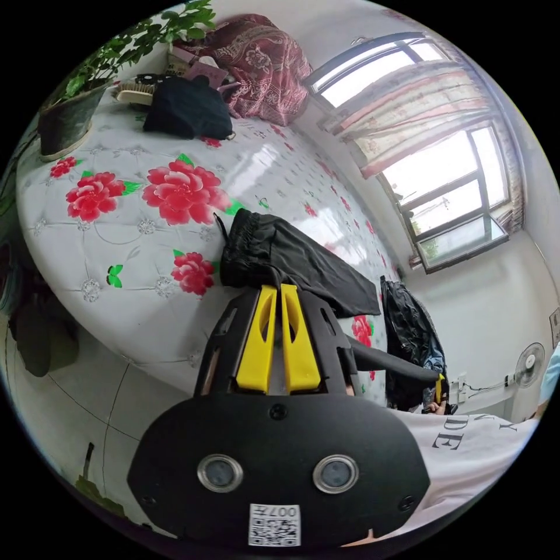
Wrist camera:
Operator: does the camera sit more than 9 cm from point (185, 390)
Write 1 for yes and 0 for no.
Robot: 1
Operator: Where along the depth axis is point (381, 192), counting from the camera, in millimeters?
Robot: 1433 mm
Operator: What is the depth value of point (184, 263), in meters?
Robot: 0.24 m
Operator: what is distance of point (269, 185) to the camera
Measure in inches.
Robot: 19 in
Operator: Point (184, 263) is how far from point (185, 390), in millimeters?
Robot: 195 mm
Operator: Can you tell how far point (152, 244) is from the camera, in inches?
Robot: 8 in
